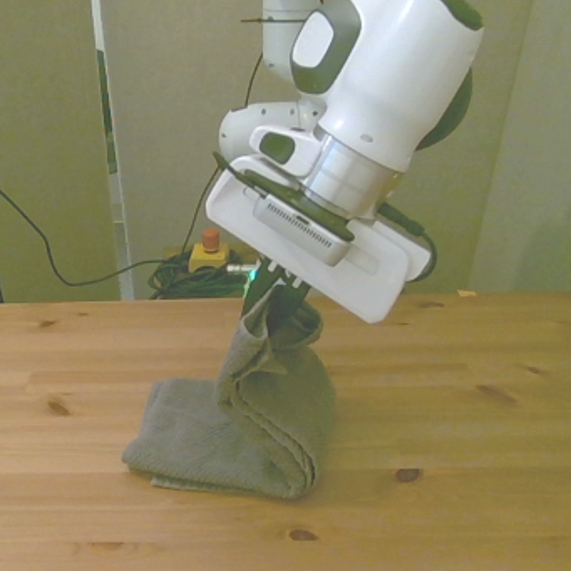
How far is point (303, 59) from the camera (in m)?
0.576
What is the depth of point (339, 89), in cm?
54.8
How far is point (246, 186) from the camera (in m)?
0.607
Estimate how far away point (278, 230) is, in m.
0.605
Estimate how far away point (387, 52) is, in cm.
50.3
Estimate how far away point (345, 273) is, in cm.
59.2
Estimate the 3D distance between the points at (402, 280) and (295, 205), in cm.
11.6
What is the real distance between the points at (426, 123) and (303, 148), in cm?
9.8
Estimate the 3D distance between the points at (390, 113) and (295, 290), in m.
0.179
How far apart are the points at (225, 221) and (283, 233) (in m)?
0.058
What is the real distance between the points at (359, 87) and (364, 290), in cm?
17.0
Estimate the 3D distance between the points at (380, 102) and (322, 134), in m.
0.054
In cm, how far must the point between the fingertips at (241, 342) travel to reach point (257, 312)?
4.3
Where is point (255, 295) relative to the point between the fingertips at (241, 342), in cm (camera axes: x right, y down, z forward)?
1.1, -4.5, -3.4
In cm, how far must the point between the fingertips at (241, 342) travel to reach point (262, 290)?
6.5
